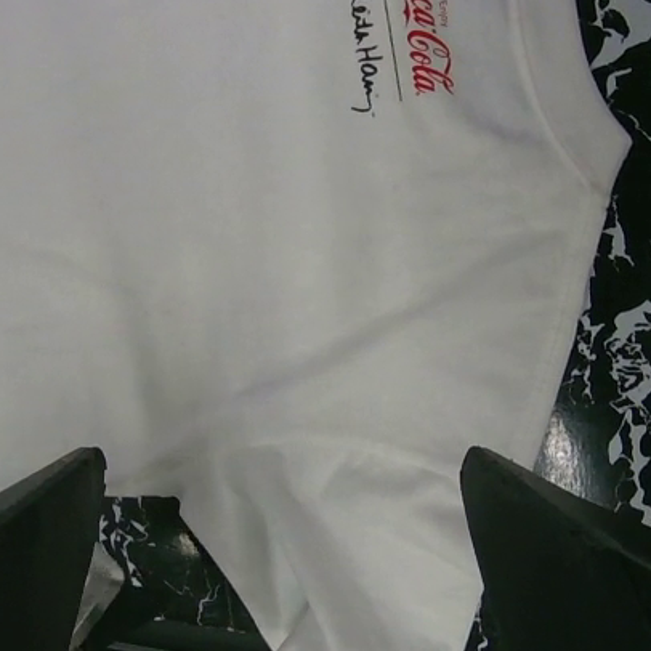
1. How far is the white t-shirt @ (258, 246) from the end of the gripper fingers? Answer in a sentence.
Measured from the fingertips, the white t-shirt is 9.7 inches away.
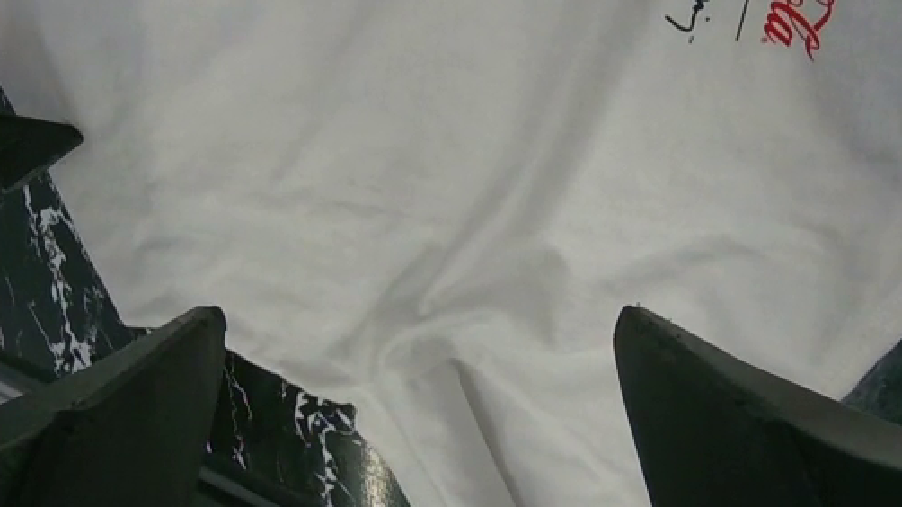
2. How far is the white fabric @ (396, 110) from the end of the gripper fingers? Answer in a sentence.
Measured from the fingertips, the white fabric @ (396, 110) is 8.0 inches away.
